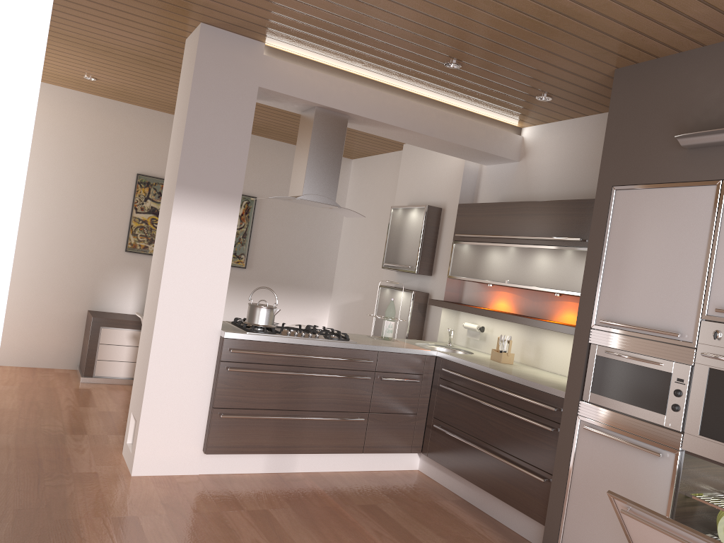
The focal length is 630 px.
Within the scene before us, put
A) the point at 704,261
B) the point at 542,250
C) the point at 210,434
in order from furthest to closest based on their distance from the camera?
the point at 542,250 > the point at 210,434 > the point at 704,261

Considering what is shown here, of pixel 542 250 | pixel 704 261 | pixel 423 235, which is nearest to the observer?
pixel 704 261

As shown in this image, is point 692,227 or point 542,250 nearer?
point 692,227

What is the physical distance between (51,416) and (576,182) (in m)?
4.13

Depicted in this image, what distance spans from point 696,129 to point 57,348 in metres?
5.73

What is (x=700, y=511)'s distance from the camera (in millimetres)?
2902

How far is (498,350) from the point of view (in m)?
4.58

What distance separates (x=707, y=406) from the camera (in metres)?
2.73

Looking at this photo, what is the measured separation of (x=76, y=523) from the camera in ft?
9.82

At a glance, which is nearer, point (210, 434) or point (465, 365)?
point (210, 434)

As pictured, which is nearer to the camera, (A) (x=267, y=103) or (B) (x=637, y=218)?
(B) (x=637, y=218)

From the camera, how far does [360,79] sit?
424 cm

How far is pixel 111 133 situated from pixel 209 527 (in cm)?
439

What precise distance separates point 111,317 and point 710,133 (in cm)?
515

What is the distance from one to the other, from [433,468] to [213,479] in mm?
1574

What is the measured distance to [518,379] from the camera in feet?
12.5

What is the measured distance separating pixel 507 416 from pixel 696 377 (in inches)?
50.6

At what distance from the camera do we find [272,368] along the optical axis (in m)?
3.97

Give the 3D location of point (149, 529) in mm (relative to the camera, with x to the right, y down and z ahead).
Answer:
(-1031, 1254, 3043)

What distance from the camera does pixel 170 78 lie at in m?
5.05

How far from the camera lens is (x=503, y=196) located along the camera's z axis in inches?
197

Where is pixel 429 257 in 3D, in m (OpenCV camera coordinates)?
(0.59, -0.13, 5.44)

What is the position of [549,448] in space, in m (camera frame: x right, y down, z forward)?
(1.06, 1.00, 3.52)
